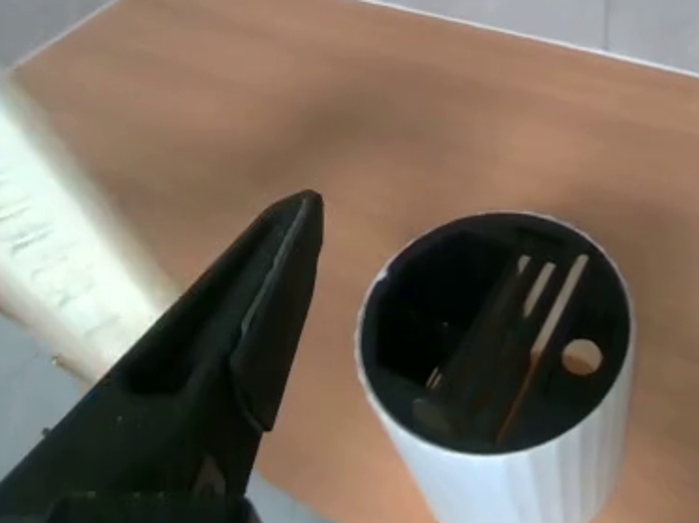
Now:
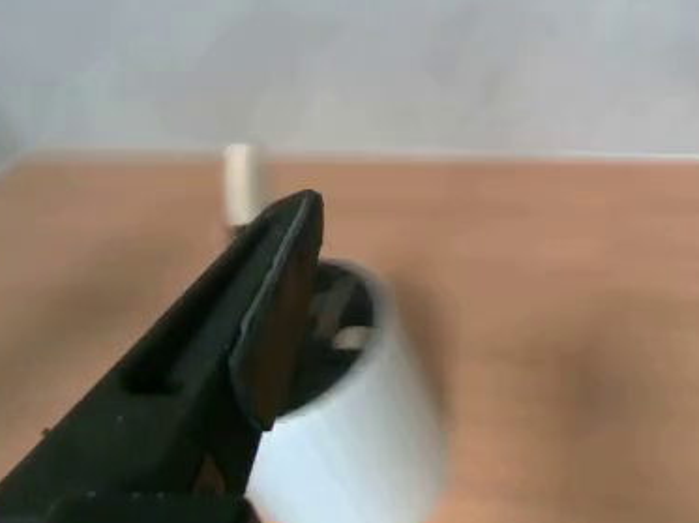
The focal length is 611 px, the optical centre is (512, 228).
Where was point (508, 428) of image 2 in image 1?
out of view
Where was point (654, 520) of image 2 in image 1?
out of view
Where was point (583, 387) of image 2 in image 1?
out of view
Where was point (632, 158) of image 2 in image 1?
out of view
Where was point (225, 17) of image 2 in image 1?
out of view
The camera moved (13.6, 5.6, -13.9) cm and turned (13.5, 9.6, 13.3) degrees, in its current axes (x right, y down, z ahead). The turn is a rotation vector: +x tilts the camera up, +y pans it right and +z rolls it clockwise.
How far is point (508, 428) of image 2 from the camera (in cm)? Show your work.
Same point in image 1: out of view, so can't triangulate
Depth by eye ≈ 57.9 cm
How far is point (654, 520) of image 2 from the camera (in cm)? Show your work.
Same point in image 1: out of view, so can't triangulate
Depth by eye ≈ 48.8 cm
